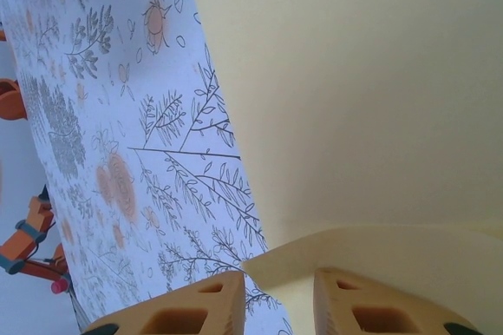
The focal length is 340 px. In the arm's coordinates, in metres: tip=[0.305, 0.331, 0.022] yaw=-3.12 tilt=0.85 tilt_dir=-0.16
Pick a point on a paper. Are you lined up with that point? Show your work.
Paper: at (496, 282)
Going straight down, the gripper lands at: (285, 284)
Offset right in the image ≈ 0.045 m
Offset up in the image ≈ 0.022 m
Image right, in the arm's axes = (cos(yaw), sin(yaw)) = (cos(-3.12), sin(-3.12)) = (-1.000, -0.022)
Image up, in the arm's axes = (-sin(yaw), cos(yaw)) = (0.022, -1.000)
Move = offset right * image right + offset up * image up = 0.045 * (-1.000, -0.022) + 0.022 * (0.022, -1.000) = (-0.045, -0.023) m
New position = tip + move = (0.305, 0.331) + (-0.045, -0.023) = (0.260, 0.308) m
Length of the move = sqrt((-0.045)^2 + (-0.023)^2) = 0.051 m
Lined up (within 0.02 m)? 0.051 >= 0.02, so no
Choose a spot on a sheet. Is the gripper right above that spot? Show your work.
Sheet: at (157, 215)
Going straight down, the gripper lands at: (285, 284)
Offset right in the image ≈ -0.106 m
Offset up in the image ≈ -0.022 m, ignoring height (the point only appears above the landing spot because of the viewpoint)
Image right, in the arm's axes = (cos(yaw), sin(yaw)) = (cos(-3.12), sin(-3.12)) = (-1.000, -0.022)
Image up, in the arm's axes = (-sin(yaw), cos(yaw)) = (0.022, -1.000)
Move = offset right * image right + offset up * image up = -0.106 * (-1.000, -0.022) + (-0.022) * (0.022, -1.000) = (0.106, 0.024) m
New position = tip + move = (0.305, 0.331) + (0.106, 0.024) = (0.411, 0.355) m
Length of the move = sqrt(0.106^2 + 0.024^2) = 0.109 m
Lined up (within 0.02 m)? 0.109 >= 0.02, so no
